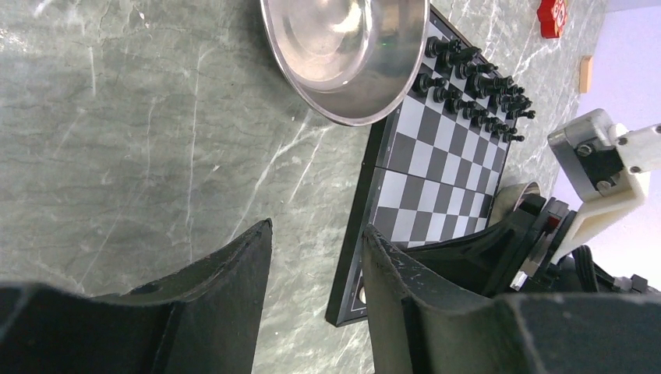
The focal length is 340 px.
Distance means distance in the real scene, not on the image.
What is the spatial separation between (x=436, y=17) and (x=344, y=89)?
0.12m

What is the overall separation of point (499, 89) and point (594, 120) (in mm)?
202

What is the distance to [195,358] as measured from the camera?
66 mm

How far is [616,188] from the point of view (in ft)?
0.52

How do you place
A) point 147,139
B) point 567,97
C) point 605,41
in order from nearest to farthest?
point 147,139
point 567,97
point 605,41

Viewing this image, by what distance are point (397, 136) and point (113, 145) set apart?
0.21 meters

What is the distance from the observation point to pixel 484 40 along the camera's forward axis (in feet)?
1.26

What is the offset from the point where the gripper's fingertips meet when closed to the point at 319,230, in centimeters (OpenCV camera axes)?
(-0.2, 1.5, 12.1)

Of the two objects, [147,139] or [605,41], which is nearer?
[147,139]

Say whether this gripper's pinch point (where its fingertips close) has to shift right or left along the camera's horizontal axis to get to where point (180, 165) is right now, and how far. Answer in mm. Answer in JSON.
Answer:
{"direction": "left", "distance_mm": 76}

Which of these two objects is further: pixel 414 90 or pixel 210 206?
pixel 414 90

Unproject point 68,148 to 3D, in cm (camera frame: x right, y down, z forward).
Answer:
(-11.7, -1.8, 14.9)

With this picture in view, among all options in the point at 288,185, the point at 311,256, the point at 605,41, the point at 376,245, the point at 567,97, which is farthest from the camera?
the point at 605,41

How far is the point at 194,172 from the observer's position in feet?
0.62

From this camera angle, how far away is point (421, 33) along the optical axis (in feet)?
0.79

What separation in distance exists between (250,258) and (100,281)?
114 mm

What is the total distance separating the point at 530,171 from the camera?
2.002ft

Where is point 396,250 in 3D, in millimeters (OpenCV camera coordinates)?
(22, 20, 108)

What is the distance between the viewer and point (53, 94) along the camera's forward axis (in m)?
0.14

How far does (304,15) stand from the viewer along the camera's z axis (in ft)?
0.70

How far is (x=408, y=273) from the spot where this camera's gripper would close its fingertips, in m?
0.07

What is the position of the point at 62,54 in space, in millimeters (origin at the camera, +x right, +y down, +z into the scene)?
(-113, -57, 141)

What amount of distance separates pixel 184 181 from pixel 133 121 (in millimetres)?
40

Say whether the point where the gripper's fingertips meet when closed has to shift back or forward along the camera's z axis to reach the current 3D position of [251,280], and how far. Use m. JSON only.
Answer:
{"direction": "back", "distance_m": 0.039}

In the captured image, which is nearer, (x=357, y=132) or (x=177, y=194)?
(x=177, y=194)

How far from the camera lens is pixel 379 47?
0.25 meters

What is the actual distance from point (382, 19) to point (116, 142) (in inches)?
7.67
